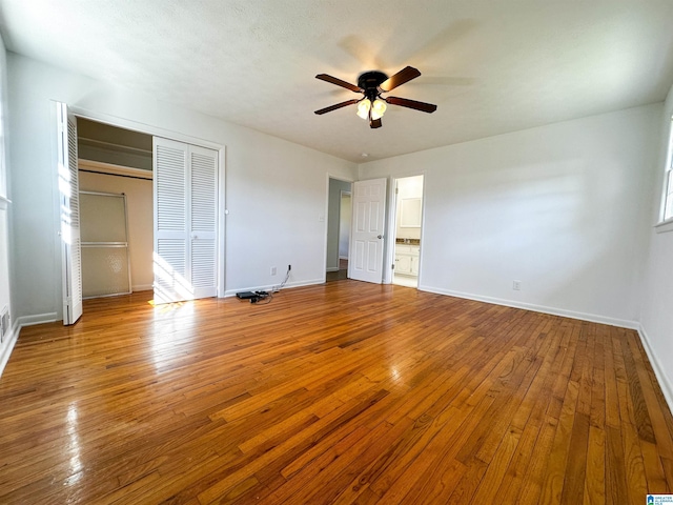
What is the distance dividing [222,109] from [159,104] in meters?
0.72

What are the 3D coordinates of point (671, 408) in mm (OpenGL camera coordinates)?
(2015, -939, -1614)

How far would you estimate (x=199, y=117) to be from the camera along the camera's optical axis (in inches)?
143

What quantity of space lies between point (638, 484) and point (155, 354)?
2.89 m

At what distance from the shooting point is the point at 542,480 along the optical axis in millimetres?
1125

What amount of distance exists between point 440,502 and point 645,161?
4.21 metres

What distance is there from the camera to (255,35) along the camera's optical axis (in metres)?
2.13

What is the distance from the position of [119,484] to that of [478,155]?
5.08m

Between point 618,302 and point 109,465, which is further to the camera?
point 618,302

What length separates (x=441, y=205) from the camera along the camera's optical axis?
15.4 ft

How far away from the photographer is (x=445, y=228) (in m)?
4.64

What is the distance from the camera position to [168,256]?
3.56 metres

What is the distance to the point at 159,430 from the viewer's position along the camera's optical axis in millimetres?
1325

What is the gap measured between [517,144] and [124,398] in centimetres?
510

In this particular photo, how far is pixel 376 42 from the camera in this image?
84.7 inches

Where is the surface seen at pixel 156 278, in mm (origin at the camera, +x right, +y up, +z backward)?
(-2343, -335, -3486)

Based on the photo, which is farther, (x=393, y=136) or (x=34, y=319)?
(x=393, y=136)

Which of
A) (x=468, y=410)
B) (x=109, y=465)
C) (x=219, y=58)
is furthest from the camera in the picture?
(x=219, y=58)

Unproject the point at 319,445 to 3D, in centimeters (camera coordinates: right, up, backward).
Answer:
(-8, -91, -127)

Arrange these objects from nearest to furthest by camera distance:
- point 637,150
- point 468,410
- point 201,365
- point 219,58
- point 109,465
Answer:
1. point 109,465
2. point 468,410
3. point 201,365
4. point 219,58
5. point 637,150

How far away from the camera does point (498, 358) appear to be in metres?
2.26

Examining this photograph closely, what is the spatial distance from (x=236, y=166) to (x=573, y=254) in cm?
478
